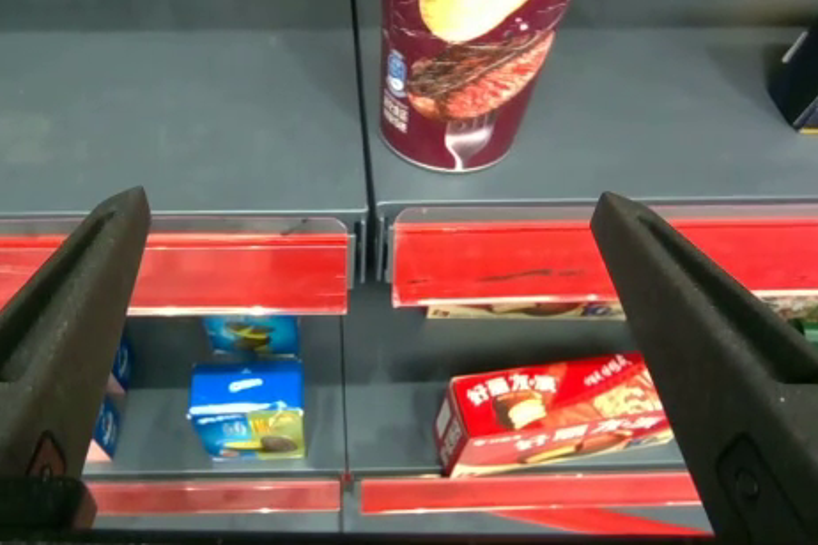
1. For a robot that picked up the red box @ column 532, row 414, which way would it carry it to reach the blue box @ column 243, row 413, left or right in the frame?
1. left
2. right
1
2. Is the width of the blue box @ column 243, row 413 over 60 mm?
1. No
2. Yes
2
